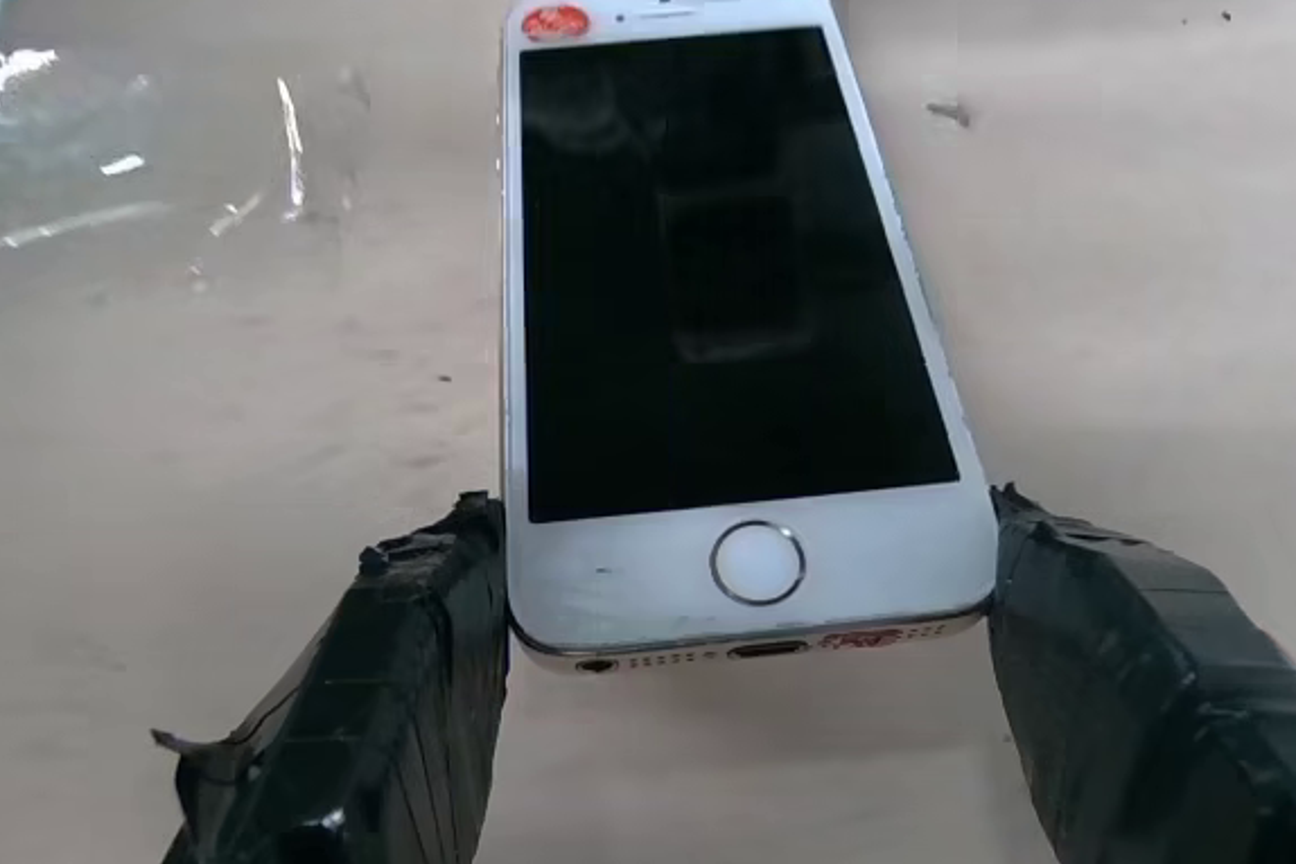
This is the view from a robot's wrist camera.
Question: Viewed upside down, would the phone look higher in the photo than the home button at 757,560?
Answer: no

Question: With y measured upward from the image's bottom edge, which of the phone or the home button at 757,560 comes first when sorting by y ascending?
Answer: the home button

